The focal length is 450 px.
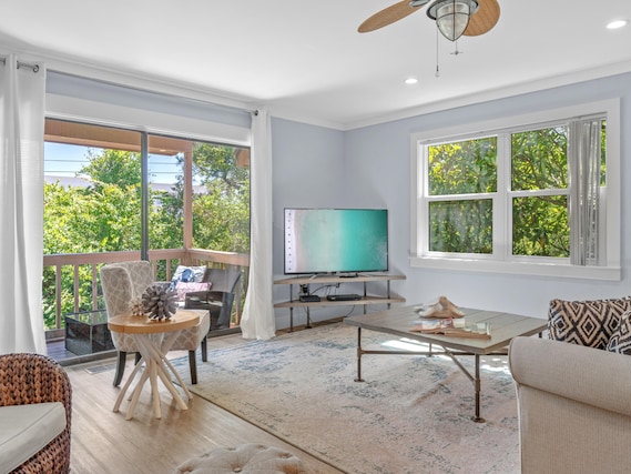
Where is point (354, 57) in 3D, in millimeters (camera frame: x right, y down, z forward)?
(303, -1395, 3501)

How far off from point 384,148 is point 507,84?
1.61 meters

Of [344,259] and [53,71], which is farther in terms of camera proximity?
[344,259]

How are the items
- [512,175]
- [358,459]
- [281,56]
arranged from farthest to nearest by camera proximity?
[512,175], [281,56], [358,459]

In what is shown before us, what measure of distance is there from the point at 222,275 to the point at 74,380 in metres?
1.66

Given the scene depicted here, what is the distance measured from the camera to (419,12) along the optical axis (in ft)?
8.98

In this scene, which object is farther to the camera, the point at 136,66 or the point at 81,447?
the point at 136,66

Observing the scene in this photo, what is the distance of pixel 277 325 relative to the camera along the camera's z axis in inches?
205

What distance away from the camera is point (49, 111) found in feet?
11.8

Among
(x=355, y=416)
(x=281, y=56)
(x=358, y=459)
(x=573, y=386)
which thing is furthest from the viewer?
(x=281, y=56)

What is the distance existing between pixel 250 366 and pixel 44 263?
1.91 m

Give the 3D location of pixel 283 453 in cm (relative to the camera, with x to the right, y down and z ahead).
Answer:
(-11, 76, 158)

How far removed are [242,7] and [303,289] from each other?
3.22m

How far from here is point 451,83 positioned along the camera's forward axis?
416 cm

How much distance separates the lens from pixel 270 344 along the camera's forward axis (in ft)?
14.7

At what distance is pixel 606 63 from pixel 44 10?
4094 mm

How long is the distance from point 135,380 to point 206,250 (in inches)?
61.6

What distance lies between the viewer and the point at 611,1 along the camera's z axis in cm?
260

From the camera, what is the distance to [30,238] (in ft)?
11.3

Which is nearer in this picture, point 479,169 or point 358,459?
point 358,459

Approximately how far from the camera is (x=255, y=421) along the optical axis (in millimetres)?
2729

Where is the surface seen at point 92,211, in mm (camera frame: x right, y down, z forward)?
(-1948, -223, 4006)

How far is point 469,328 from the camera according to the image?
9.66ft
